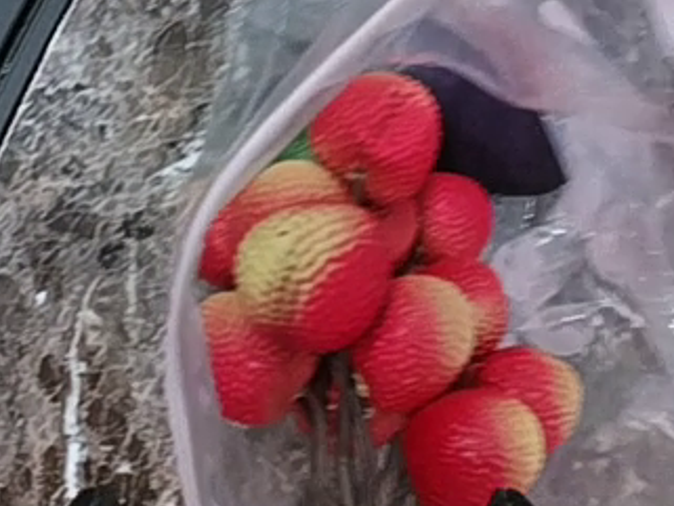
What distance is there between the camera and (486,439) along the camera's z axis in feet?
0.595

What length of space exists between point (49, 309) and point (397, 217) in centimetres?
15.6

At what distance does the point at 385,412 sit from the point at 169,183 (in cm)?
15.2

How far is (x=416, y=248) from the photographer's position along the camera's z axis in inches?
9.11

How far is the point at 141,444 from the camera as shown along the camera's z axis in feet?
0.938

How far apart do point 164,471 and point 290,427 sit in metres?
0.057

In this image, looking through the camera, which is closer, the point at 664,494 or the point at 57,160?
the point at 57,160

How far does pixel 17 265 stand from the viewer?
0.908 feet

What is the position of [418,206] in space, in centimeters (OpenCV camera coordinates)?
(2.7, -1.5, 23.2)

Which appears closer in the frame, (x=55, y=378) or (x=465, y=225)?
(x=465, y=225)

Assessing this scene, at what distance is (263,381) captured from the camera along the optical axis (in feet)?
0.644

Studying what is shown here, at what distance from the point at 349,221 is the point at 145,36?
17.3cm

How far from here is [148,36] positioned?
12.02 inches

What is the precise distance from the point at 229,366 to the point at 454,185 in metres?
0.099

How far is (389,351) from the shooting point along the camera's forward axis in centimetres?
19.2

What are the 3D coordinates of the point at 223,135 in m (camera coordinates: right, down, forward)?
(-0.050, -0.052, 0.312)

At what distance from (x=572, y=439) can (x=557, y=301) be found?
0.241 feet

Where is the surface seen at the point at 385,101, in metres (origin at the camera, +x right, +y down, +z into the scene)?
(0.014, -0.043, 0.200)

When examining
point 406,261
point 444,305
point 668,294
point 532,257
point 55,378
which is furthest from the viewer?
point 668,294

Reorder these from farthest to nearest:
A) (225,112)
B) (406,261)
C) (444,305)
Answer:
(225,112)
(406,261)
(444,305)

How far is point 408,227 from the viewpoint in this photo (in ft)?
0.703

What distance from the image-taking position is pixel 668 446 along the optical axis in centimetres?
37.7

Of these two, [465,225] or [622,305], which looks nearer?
[465,225]
